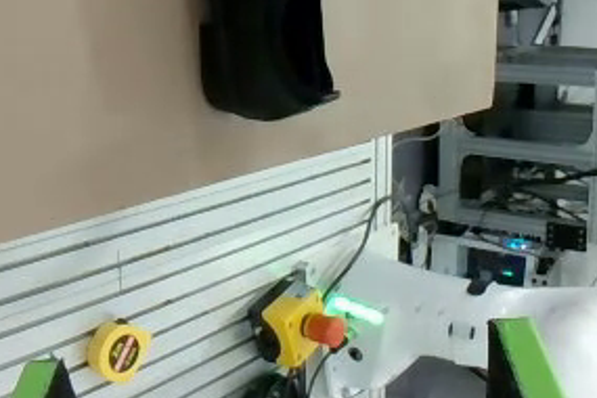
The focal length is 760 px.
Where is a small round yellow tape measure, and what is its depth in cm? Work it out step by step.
Location: (116, 348)
Edges: (104, 376), (130, 323)
Size in the image = √((130 - 104)² + (376 - 323)²) = 59 px
Physical size ≈ 5.9 cm
Distance from the camera = focal length · physical size / size in the image = 760 · 5.9 / 59 = 76.0 cm
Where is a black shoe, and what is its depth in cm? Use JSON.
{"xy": [260, 36], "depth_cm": 53.7}
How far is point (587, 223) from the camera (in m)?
2.49
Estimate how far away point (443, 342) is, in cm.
94.4
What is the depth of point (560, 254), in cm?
273.8
